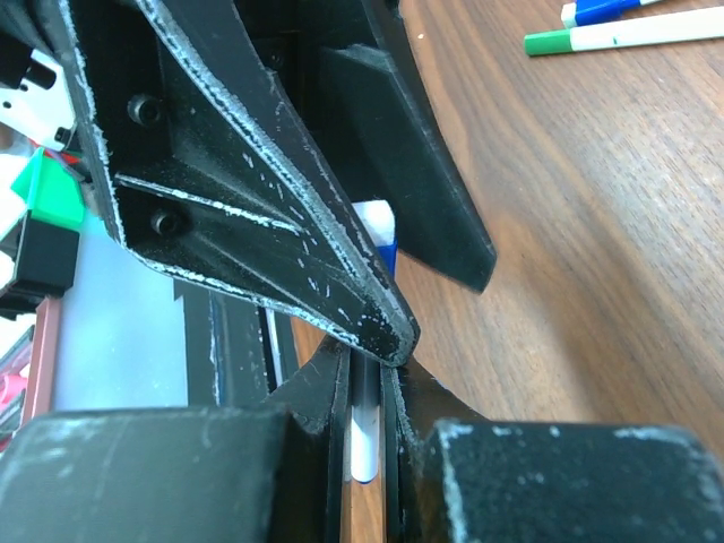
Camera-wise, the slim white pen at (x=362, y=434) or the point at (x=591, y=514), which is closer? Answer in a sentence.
Comparing the slim white pen at (x=362, y=434) and the point at (x=591, y=514), the smaller distance from the camera belongs to the point at (x=591, y=514).
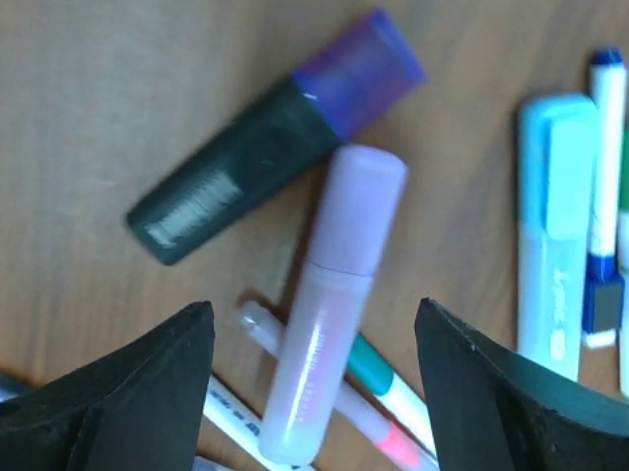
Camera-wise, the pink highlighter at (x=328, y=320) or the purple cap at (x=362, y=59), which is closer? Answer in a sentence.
Comparing the pink highlighter at (x=328, y=320) and the purple cap at (x=362, y=59), the smaller distance from the camera belongs to the purple cap.
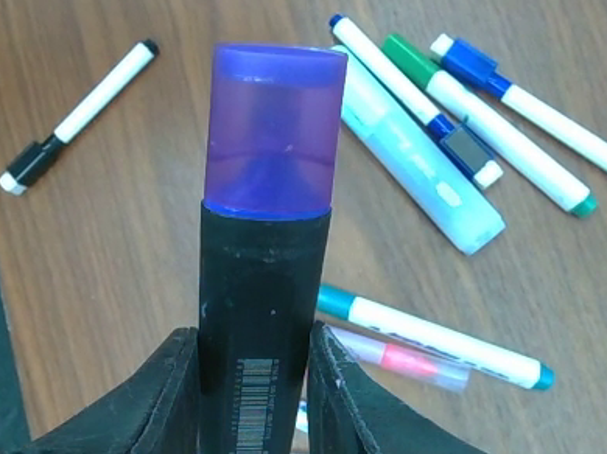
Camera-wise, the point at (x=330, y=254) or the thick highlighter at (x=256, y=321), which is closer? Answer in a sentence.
Comparing the point at (x=330, y=254) and the thick highlighter at (x=256, y=321), the smaller distance from the camera belongs to the thick highlighter at (x=256, y=321).
